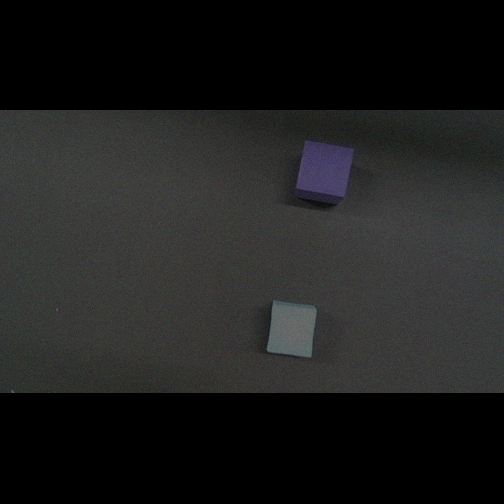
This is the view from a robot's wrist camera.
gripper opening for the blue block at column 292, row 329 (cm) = 6
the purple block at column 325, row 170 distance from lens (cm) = 48
